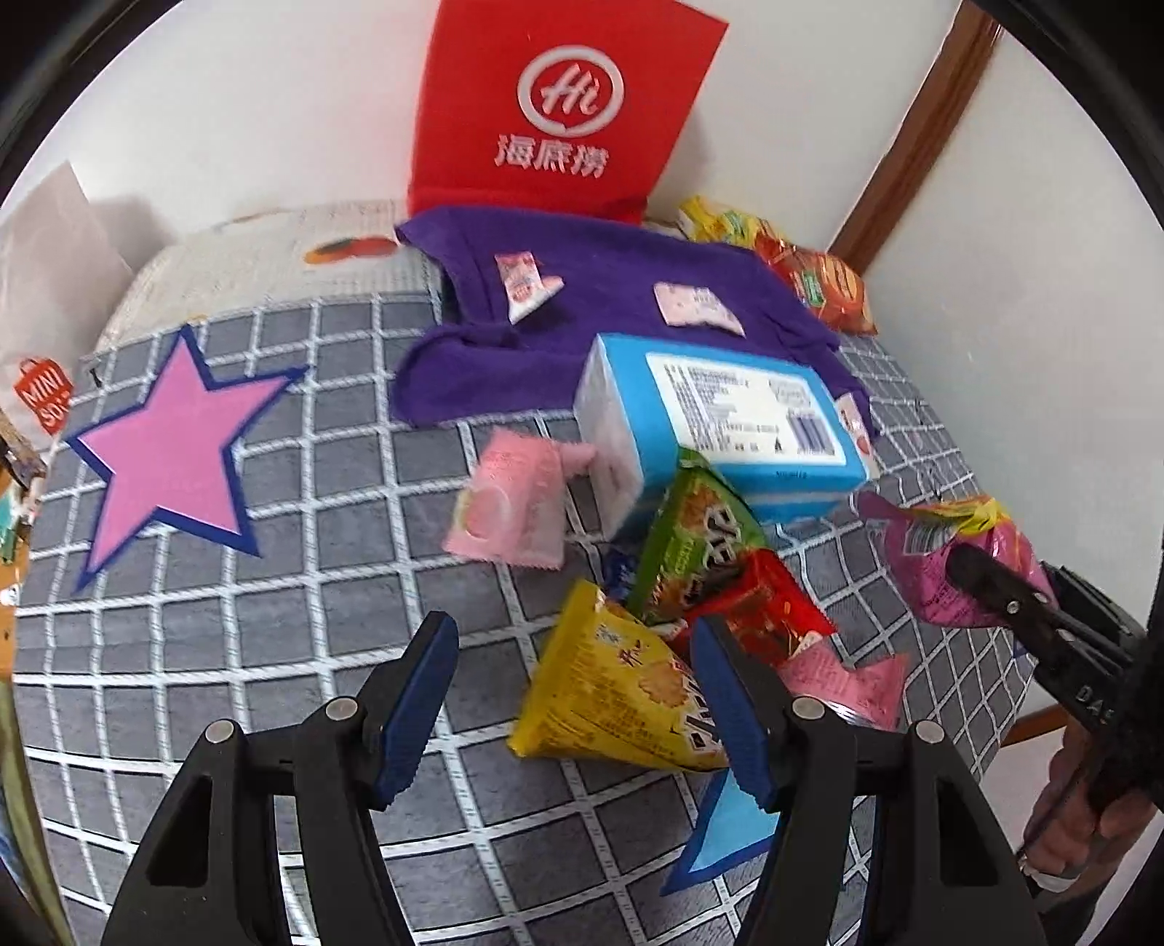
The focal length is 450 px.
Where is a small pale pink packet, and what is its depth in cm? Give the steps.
Location: (511, 514)
Edges: (469, 485), (564, 511)
Size in pixels = √((564 − 469)² + (511 − 485)²) = 98 px
Real size ≈ 4.5 cm
Distance = focal length × real size ÷ size in pixels = 450 × 4.5 ÷ 98 = 20.7 cm
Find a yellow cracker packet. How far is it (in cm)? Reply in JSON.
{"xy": [612, 691], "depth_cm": 13.8}
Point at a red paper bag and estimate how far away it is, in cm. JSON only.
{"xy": [559, 129], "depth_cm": 26.7}
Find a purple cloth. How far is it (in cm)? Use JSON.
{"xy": [471, 366], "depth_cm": 21.2}
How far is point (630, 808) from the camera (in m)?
0.149
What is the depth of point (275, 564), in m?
0.165
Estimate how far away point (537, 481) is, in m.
0.198
